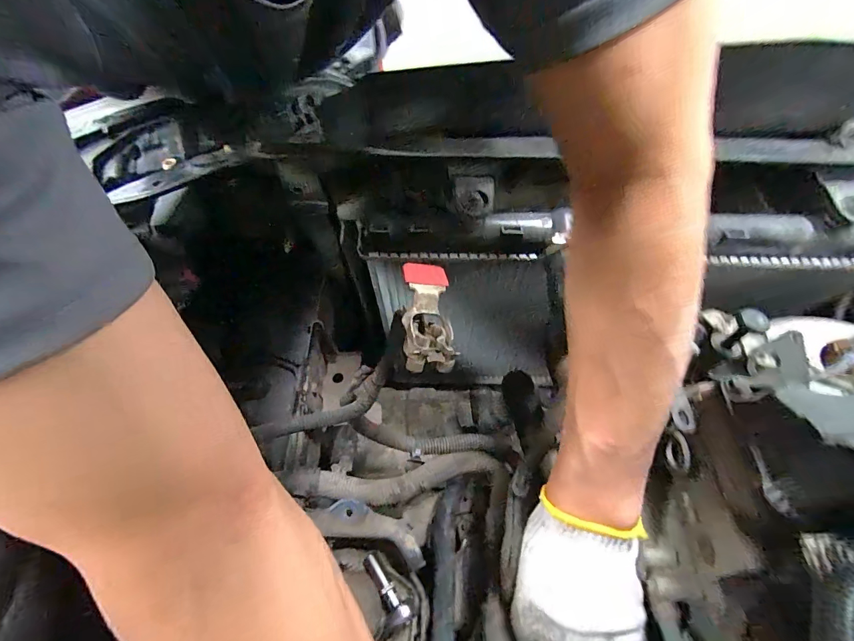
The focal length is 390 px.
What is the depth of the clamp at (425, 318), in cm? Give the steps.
Edge pixels: (416, 262), (421, 372)
Physical size ≈ 6.9 cm
Size in the image = √((421 - 416)² + (372 - 262)²) = 110 px
Depth = focal length · physical size / size in the image = 390 · 6.9 / 110 = 24.5 cm
